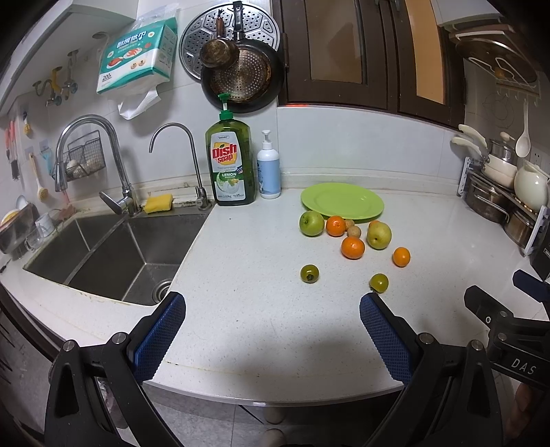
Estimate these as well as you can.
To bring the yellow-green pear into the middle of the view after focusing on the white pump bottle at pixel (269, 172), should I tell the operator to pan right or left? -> right
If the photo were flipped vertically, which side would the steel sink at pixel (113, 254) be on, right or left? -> left
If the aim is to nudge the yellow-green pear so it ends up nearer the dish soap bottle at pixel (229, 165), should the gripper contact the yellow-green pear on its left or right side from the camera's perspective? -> right
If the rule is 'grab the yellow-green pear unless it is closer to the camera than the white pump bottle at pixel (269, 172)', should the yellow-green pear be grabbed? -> no
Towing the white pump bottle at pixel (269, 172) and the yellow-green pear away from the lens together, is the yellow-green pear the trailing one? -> yes
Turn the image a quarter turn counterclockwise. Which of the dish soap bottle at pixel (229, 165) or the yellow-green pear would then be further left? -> the dish soap bottle
